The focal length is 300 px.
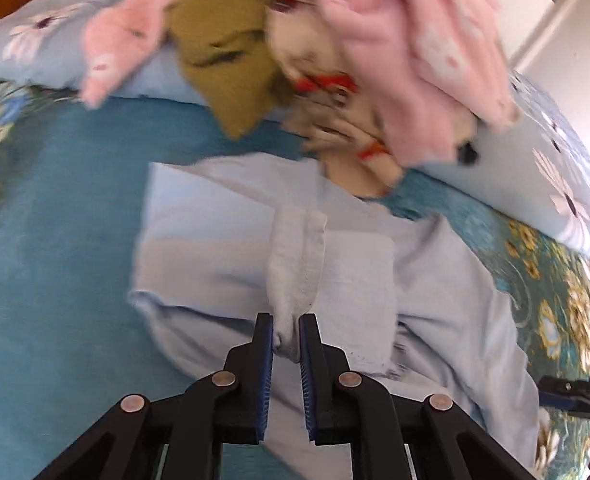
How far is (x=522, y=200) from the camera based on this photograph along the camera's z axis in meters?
0.335

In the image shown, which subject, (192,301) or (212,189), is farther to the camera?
(212,189)

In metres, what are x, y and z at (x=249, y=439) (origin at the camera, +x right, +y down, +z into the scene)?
(-0.011, 0.051, 0.063)

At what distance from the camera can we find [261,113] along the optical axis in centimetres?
25.2

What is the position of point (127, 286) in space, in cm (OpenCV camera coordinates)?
(-13.1, 3.6, 20.3)

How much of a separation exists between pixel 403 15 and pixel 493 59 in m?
0.087

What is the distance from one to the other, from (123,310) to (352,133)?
0.825 feet

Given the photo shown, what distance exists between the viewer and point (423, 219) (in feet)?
0.990

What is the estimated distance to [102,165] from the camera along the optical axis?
0.239 metres

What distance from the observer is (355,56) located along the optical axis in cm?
20.8

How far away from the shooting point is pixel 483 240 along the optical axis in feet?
1.061

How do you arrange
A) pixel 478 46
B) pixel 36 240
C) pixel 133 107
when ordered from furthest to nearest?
pixel 133 107, pixel 36 240, pixel 478 46

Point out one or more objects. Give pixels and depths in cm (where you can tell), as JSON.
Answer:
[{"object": "pale blue floral pillow", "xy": [36, 28]}, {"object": "teal floral blanket", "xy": [11, 241]}, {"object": "pink garment", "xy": [396, 15], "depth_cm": 17.7}, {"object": "light blue shirt", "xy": [229, 251], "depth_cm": 20.3}, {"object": "white wall", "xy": [589, 48]}]

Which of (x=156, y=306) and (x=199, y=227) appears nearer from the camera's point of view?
(x=156, y=306)

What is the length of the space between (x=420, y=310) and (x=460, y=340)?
60mm

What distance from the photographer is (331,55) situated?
0.724 ft

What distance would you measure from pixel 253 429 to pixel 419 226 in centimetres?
27.8

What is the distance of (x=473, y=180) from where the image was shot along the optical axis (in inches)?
12.49
